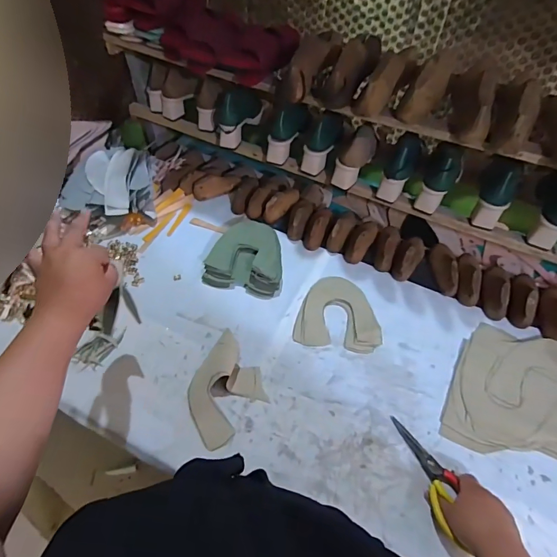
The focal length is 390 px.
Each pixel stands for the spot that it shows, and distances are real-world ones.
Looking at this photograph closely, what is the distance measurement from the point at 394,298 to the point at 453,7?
664 mm

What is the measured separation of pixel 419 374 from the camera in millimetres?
779

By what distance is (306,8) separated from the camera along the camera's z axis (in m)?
1.024

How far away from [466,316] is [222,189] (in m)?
0.672

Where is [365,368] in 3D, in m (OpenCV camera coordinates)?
(0.165, 0.174, 0.782)

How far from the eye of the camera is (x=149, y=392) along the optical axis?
2.394 ft

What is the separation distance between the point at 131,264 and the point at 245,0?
83.0cm

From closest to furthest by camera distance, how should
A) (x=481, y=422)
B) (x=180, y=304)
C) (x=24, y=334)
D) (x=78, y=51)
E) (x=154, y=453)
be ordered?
(x=24, y=334), (x=154, y=453), (x=481, y=422), (x=180, y=304), (x=78, y=51)

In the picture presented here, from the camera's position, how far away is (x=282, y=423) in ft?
2.339

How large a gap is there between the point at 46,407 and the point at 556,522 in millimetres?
747

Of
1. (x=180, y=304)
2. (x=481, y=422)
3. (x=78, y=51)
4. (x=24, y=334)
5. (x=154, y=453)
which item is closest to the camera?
(x=24, y=334)

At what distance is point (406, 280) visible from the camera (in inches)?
36.05

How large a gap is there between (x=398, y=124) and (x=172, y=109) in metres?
0.626

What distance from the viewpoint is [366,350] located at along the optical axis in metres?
0.803

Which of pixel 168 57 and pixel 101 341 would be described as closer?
pixel 101 341

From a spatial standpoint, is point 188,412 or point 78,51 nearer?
point 188,412

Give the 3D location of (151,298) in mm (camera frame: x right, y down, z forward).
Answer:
(-287, 45, 859)

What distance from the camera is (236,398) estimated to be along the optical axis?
2.389 ft

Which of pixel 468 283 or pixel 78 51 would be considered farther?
pixel 78 51

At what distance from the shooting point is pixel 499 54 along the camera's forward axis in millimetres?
915

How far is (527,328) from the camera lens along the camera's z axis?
2.804ft

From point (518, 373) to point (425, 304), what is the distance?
205 mm

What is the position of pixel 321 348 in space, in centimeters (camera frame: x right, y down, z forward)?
(8.3, 14.1, 80.2)
